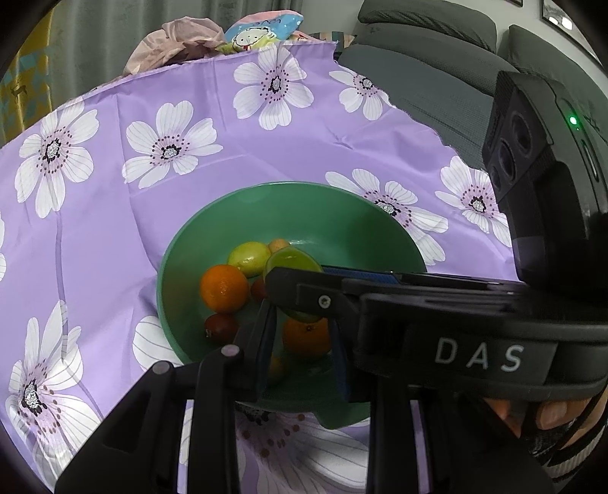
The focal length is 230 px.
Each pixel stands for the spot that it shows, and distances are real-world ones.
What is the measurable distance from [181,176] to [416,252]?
0.380m

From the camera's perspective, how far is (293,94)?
0.514 m

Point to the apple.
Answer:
[290, 260]

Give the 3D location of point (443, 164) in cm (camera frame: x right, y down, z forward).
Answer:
(33.1, -20.0, 45.8)

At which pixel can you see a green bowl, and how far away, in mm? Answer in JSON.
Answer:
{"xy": [304, 212], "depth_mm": 238}

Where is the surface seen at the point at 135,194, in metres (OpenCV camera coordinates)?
(-0.289, -0.093, 0.314)

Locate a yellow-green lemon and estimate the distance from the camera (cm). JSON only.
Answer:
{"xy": [249, 258], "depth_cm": 21.7}

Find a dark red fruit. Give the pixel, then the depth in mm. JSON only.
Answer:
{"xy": [221, 327], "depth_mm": 161}

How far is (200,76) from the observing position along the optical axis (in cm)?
38.0

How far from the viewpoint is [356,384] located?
0.216 ft

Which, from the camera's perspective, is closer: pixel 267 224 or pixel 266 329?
pixel 266 329

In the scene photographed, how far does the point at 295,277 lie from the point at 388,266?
0.432 ft

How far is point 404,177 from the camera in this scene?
17.85 inches

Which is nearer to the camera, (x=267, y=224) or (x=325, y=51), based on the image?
(x=267, y=224)

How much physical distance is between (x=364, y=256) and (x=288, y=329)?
109 mm

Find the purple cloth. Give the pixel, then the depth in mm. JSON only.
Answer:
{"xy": [113, 247], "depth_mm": 238}

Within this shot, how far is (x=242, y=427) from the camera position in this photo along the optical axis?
0.382ft

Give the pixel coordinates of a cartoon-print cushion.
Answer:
(262, 28)

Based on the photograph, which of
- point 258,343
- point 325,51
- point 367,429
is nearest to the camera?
point 258,343

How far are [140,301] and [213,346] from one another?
8.2 centimetres

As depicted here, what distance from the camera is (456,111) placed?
0.444 metres

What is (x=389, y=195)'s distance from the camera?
380mm

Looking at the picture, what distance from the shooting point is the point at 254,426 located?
0.413ft
